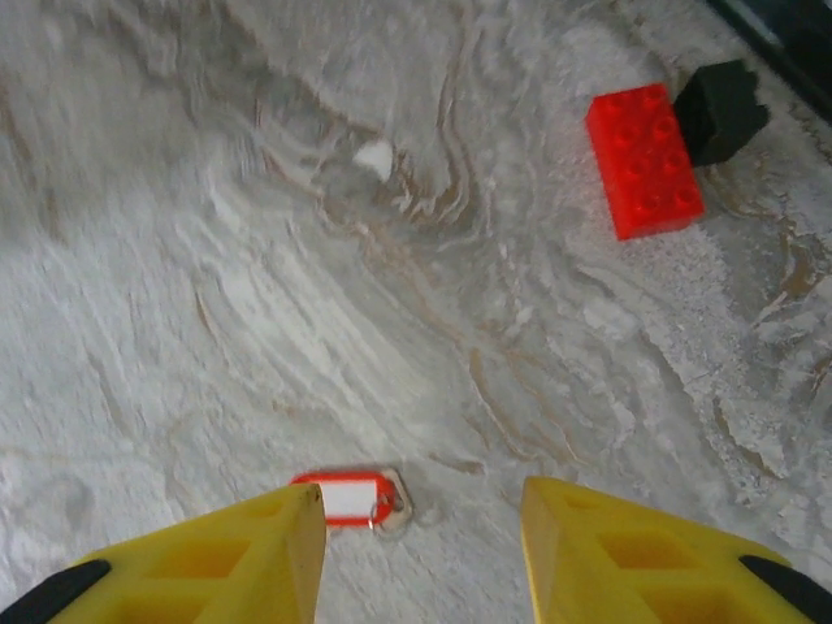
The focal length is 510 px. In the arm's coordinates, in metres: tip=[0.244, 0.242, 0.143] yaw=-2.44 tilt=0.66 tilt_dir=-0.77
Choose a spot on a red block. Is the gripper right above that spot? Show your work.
Red block: pixel (645, 168)
Going straight down, the gripper lands at: (445, 459)
Gap right in the image ≈ 0.088 m
Gap up in the image ≈ 0.118 m
Image right, in the arm's axes = (cos(yaw), sin(yaw)) = (cos(-2.44), sin(-2.44)) = (-0.764, -0.645)
Image up, in the arm's axes = (-sin(yaw), cos(yaw)) = (0.645, -0.764)
Move = gap right · image right + gap up · image up = 0.088 · (-0.764, -0.645) + 0.118 · (0.645, -0.764) = (0.009, -0.147) m
Target = tip + move = (0.244, 0.242) + (0.009, -0.147) = (0.253, 0.095) m
Length of the move = √(0.009² + (-0.147)²) = 0.147 m
Lined up (within 0.02 m)? 0.147 ≥ 0.02, so no
